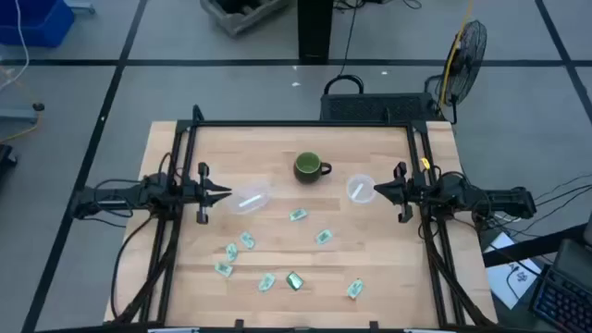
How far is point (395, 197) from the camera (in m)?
0.846
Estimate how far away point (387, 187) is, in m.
0.852
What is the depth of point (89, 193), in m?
0.866
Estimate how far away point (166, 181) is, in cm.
79.4
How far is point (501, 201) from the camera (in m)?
0.851
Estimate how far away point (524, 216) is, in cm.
91.1
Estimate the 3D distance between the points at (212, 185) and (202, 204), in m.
0.063
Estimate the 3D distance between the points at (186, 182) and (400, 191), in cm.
59.1
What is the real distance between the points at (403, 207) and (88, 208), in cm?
93.7
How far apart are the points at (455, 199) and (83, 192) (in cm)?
107.0
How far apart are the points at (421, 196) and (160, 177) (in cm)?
70.5
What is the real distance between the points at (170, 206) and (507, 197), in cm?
101.6
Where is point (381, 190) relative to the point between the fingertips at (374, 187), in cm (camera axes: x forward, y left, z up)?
-0.7, -1.9, -0.7
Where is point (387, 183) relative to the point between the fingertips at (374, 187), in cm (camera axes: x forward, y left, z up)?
0.0, -3.7, 1.1
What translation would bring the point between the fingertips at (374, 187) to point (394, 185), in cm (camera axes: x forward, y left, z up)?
-0.3, -5.8, 0.5
